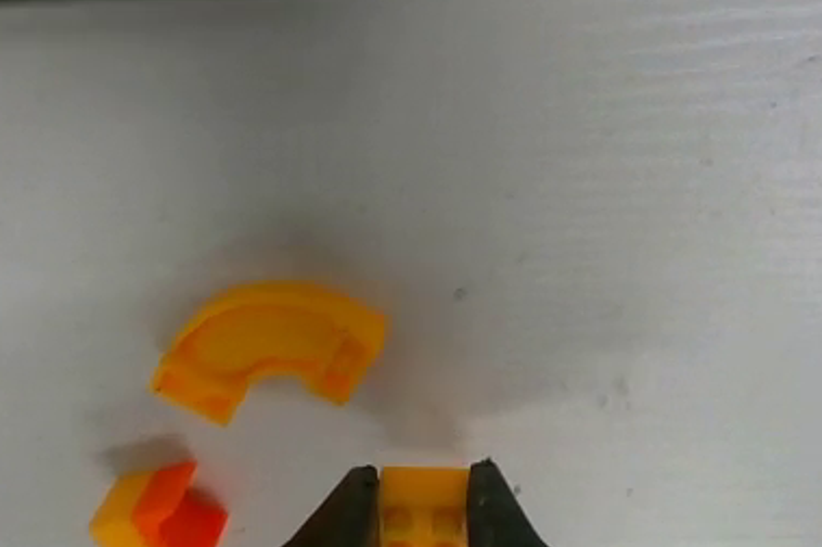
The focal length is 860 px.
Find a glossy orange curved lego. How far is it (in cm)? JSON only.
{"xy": [259, 333], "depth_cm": 15.1}
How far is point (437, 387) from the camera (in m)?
0.161
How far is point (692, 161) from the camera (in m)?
0.135
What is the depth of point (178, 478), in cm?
17.0
